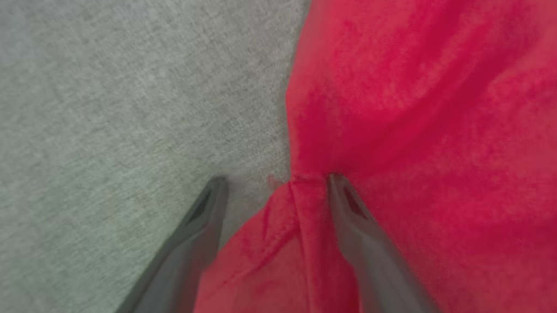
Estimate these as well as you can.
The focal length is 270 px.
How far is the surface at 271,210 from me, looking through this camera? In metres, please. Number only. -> 0.100
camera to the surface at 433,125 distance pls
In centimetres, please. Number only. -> 10.5
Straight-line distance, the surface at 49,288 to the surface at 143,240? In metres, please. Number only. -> 0.039
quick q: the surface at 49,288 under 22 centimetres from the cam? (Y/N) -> Y.
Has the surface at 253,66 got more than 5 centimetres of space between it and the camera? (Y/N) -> Y.
